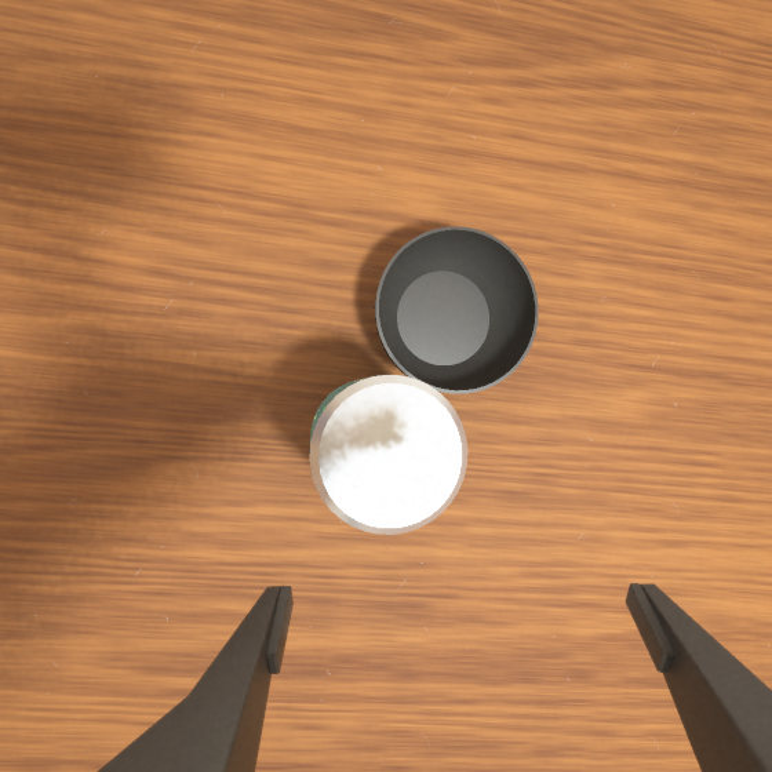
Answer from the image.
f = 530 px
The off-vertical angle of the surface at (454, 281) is 89 deg.
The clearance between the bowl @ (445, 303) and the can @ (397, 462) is 0.005 m.
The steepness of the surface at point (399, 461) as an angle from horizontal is 0 deg.
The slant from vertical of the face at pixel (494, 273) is 32 deg.
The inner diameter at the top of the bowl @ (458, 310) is 0.096 m.
